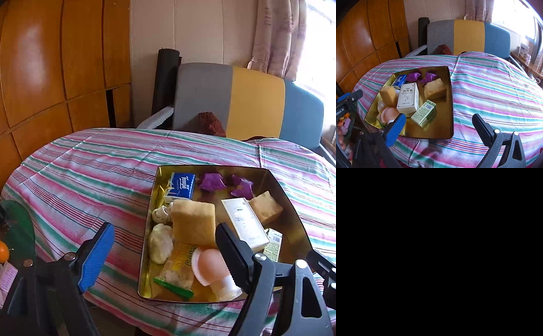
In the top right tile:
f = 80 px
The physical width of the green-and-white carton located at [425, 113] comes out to 4.0 centimeters.
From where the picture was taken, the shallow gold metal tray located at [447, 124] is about 20.1 centimeters away.
